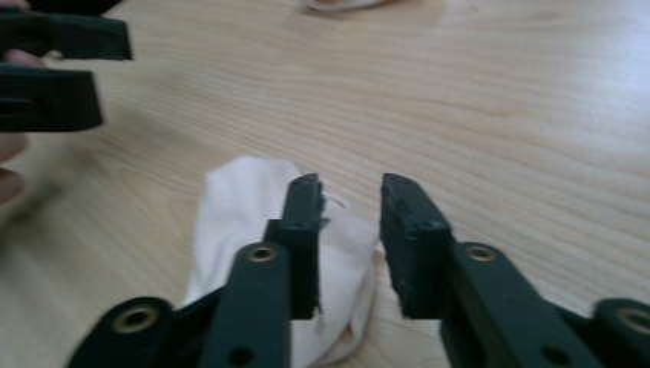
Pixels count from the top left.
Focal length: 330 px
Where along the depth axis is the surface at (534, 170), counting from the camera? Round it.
approximately 0.15 metres
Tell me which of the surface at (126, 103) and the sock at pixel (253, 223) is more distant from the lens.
the surface at (126, 103)
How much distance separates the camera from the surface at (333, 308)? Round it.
approximately 0.11 metres
